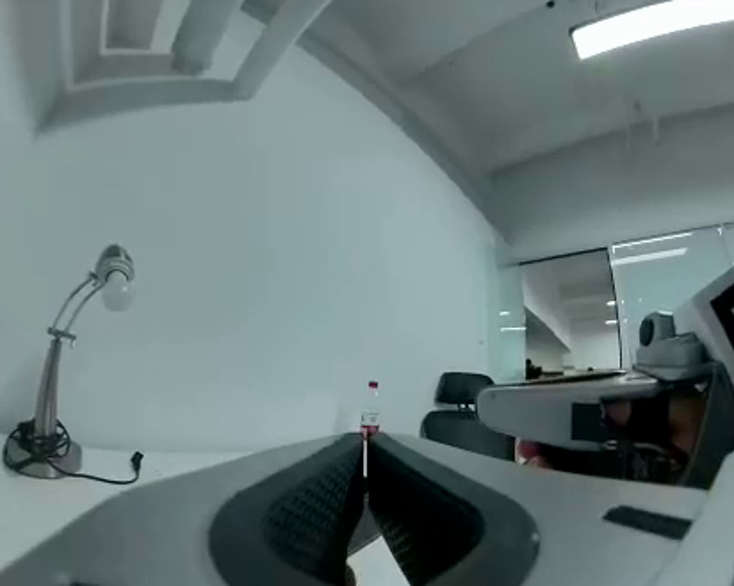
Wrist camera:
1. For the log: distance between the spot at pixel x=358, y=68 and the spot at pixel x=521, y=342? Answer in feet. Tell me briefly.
Just about 8 ft.
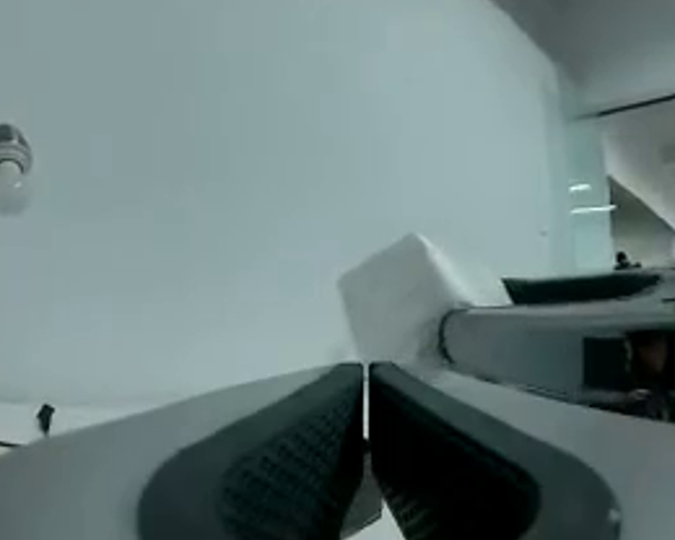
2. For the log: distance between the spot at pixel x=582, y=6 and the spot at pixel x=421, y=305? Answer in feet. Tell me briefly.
Just about 10 ft.
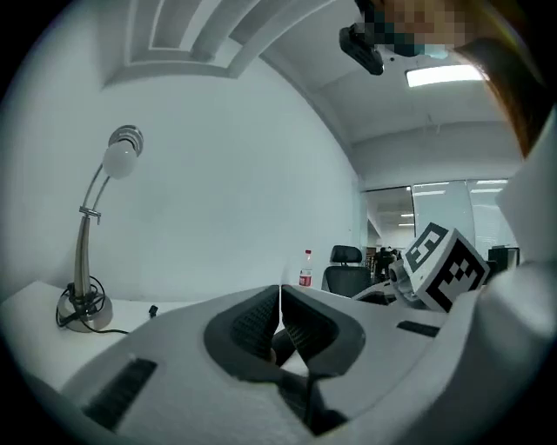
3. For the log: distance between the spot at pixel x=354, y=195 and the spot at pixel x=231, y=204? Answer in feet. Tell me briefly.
Just about 6 ft.
